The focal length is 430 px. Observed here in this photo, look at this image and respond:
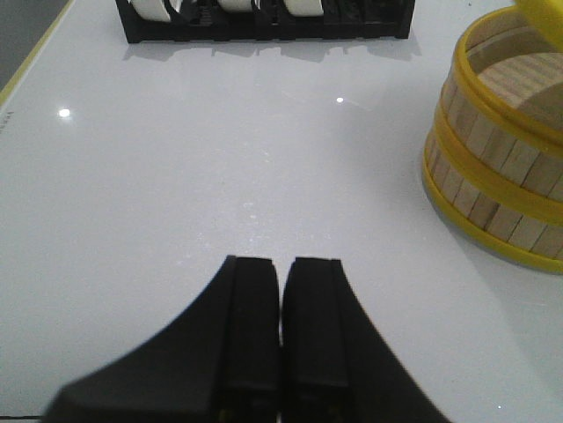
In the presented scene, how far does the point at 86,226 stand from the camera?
0.405m

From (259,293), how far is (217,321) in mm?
16

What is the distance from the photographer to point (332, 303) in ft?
0.313

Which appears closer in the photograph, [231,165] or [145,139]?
[231,165]

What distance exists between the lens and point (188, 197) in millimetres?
426

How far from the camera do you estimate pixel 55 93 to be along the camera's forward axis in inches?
21.70

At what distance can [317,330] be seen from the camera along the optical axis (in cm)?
8.7

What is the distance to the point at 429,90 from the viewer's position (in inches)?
21.28

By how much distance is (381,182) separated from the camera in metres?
0.436

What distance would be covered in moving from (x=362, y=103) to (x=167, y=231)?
0.280 meters

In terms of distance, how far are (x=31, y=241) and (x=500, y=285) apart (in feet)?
1.345

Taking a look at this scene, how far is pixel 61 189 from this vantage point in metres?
0.437

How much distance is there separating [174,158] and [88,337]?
201 millimetres

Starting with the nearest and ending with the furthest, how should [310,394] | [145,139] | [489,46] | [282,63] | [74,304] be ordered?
[310,394] < [74,304] < [489,46] < [145,139] < [282,63]

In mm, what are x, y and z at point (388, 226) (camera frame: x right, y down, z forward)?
(98, 32, 398)

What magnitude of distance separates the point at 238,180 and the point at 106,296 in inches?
6.41

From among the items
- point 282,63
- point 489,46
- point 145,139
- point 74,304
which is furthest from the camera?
point 282,63

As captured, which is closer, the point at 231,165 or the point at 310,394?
the point at 310,394

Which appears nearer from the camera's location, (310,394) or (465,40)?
(310,394)

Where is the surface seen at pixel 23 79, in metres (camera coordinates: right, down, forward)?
(-0.342, -0.148, 0.574)

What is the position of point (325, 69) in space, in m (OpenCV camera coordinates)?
(0.058, -0.164, 0.577)

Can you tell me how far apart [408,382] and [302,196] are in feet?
1.153

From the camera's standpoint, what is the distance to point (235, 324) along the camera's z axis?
0.087 meters
